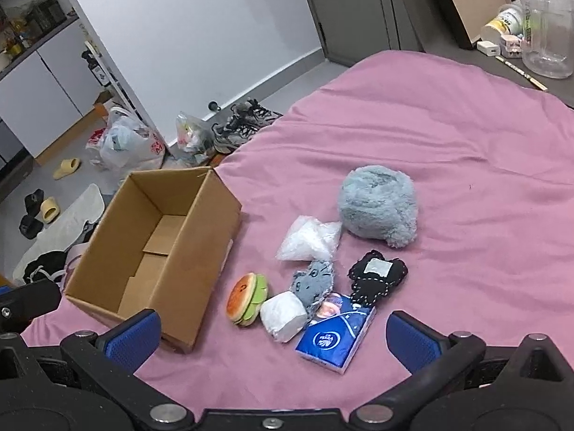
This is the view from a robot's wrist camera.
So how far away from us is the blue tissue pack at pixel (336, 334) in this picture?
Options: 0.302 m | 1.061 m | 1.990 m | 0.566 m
0.302 m
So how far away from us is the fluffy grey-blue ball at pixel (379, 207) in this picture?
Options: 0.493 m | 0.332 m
0.332 m
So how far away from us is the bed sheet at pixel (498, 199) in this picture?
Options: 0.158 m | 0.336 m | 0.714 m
0.336 m
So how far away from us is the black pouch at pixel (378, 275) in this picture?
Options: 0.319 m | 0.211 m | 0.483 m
0.319 m
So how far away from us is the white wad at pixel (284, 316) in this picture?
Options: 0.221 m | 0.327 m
0.327 m
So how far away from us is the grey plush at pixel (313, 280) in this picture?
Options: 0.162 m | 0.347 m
0.347 m
